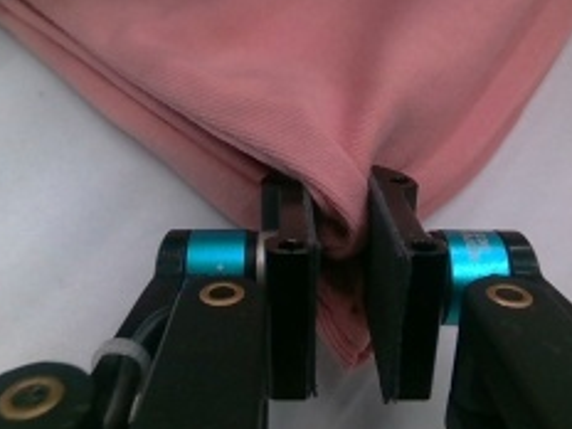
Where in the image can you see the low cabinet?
No low cabinet in view
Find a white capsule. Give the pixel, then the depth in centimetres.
Can't see any white capsule
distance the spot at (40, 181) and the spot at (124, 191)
Approximately 2.0 cm
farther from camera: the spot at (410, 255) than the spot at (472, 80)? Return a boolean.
False
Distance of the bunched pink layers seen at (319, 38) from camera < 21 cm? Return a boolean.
True
